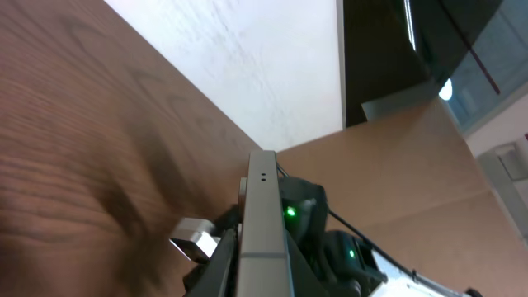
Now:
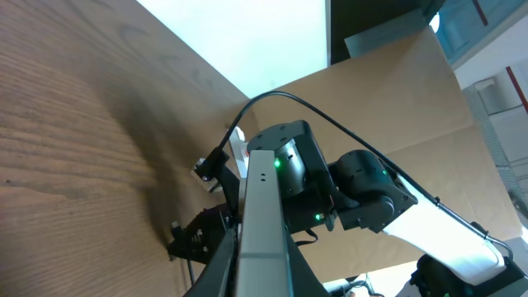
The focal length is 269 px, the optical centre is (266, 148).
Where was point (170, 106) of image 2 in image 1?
[200, 163]
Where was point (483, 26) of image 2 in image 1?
[495, 94]
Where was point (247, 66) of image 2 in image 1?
[269, 126]
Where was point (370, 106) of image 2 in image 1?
[383, 168]
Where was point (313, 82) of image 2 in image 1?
[329, 142]
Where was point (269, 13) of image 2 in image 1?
[290, 85]
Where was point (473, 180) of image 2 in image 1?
[493, 250]
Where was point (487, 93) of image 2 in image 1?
[508, 159]
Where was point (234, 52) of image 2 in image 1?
[258, 114]
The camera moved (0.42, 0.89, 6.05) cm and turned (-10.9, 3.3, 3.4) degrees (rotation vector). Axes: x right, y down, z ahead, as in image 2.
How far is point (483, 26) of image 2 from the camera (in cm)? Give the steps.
Match in image 1: (495, 94)
Lens distortion: small
Without the rotation = (495, 94) rotated by (10.9, -3.3, -3.4) degrees = (477, 28)
Parallax in x = 477 − 483 = -6 px, too small to triangulate
Depth by eye ≈ 246.3 cm
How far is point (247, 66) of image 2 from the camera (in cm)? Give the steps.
Match in image 1: (269, 126)
Lens distortion: small
Without the rotation = (269, 126) rotated by (10.9, -3.3, -3.4) degrees = (250, 73)
Parallax in y = 73 − 66 = 7 px, too small to triangulate
Depth by eye ≈ 88.6 cm
